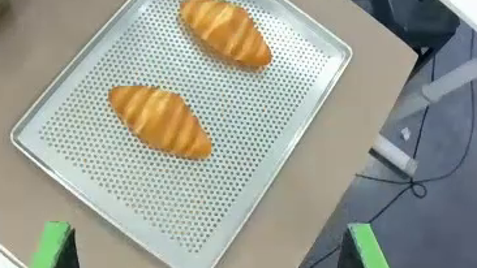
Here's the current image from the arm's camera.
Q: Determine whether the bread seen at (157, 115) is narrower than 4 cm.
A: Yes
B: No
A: B: No
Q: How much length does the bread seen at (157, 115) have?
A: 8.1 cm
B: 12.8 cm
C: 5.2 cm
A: B: 12.8 cm
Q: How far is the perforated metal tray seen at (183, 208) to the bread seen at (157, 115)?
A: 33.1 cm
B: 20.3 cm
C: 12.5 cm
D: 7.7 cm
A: C: 12.5 cm
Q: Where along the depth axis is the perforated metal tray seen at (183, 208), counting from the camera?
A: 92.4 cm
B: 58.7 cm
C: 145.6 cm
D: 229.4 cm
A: B: 58.7 cm
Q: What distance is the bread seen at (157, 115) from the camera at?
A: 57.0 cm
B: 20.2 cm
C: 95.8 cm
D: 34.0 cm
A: A: 57.0 cm
